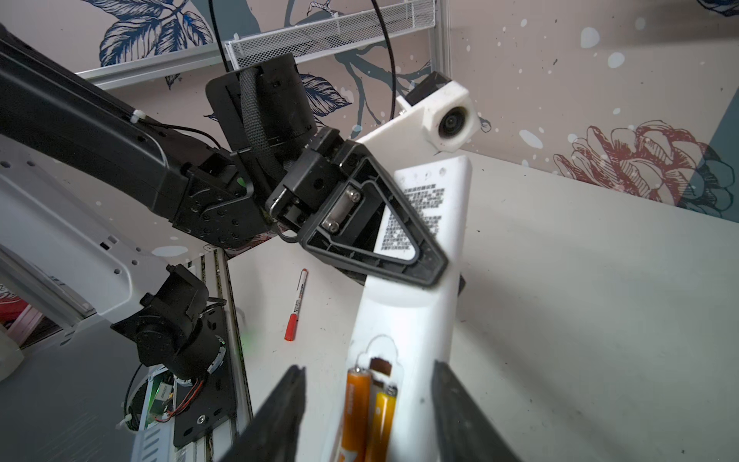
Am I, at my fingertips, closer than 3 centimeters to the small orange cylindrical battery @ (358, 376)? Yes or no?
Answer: yes
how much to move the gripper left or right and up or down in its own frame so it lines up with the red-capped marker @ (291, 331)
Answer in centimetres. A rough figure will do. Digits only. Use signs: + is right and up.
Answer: -11, -23
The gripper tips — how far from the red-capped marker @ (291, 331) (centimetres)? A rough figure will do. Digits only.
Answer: 34
